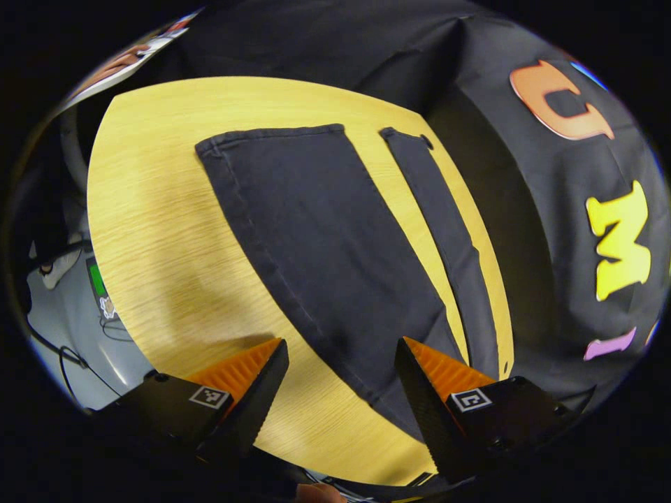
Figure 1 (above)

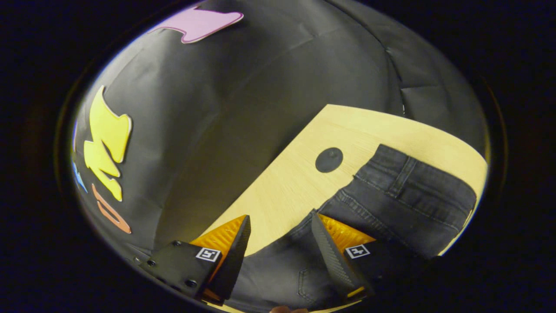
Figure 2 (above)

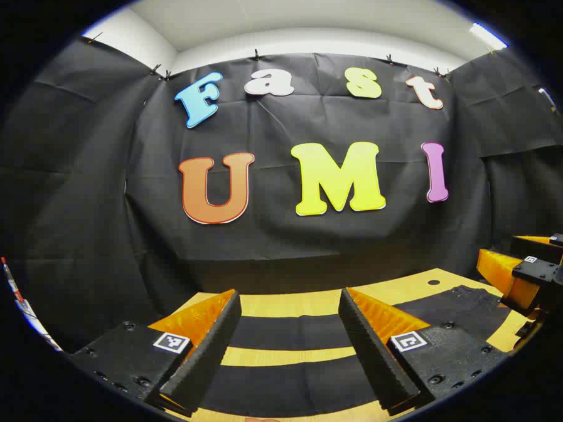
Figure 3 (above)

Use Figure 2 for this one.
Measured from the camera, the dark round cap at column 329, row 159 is 24.4cm away.
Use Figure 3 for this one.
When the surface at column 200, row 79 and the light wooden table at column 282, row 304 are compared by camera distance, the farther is the surface at column 200, row 79.
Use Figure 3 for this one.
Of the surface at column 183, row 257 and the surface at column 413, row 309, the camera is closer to the surface at column 413, row 309.
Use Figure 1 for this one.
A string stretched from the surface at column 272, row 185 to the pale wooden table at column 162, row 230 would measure 10.3cm.
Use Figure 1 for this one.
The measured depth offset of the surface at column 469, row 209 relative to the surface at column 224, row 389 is 42.9cm.
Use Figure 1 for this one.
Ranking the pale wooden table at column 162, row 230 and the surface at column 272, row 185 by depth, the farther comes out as the surface at column 272, row 185.
